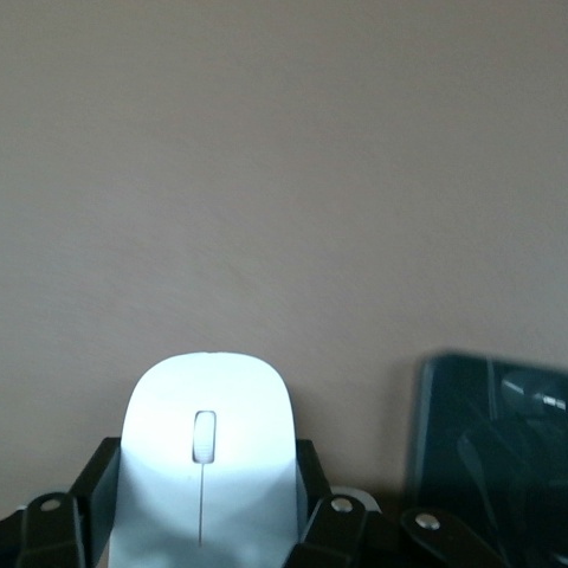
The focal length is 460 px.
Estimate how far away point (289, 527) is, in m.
0.134
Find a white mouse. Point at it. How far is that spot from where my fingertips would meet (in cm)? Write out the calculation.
Where the fingertips would meet: pixel (206, 462), depth ~ 16.4 cm
White mouse: pixel (206, 496), depth ~ 13.6 cm
Forward = object depth - fingertip depth = 13.6 - 16.4 = -2.8 cm
Right of the fingertips ~ 0.2 cm
Down from the fingertips ~ 0.0 cm
Straight-line distance = sqrt(forward**2 + right**2 + down**2) = sqrt((-2.8)**2 + 0.2**2 + 0.0**2) = 2.8 cm
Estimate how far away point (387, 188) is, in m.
0.206
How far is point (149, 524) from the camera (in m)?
0.135
